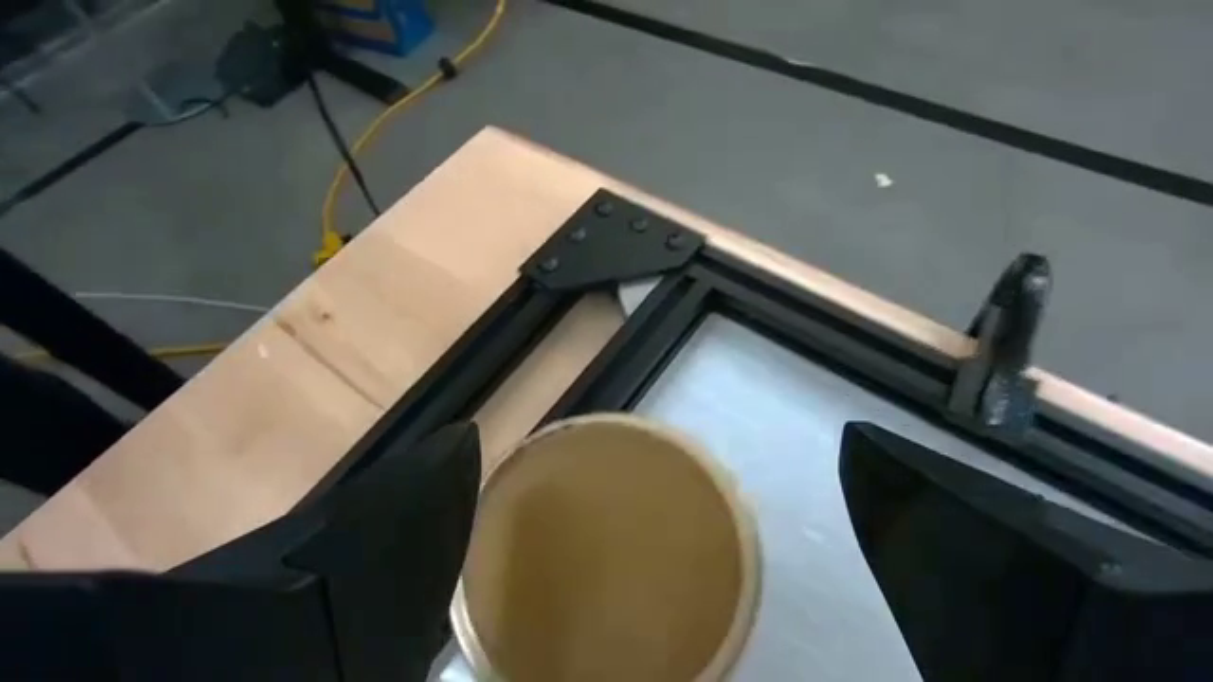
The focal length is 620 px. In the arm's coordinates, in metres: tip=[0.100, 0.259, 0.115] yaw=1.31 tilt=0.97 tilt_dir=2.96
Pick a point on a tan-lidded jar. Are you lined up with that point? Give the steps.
Tan-lidded jar: at (603, 552)
Going straight down, the gripper lands at: (670, 480)
Error right in the picture ≈ -0.014 m
Error up in the picture ≈ -0.012 m
Picture right, in the arm's axes = (cos(yaw), sin(yaw)) = (cos(1.31), sin(1.31)) = (0.258, 0.966)
Picture up, in the arm's axes = (-sin(yaw), cos(yaw)) = (-0.966, 0.258)
Move = error right × picture right + error up × picture up = -0.014 × (0.258, 0.966) + (-0.012) × (-0.966, 0.258) = (0.008, -0.017) m
Goal = tip + move = (0.100, 0.259) + (0.008, -0.017) = (0.108, 0.242) m
Distance to move = √(0.008² + (-0.017)²) = 0.019 m
Lined up (within 0.02 m)? 0.019 < 0.02, so yes
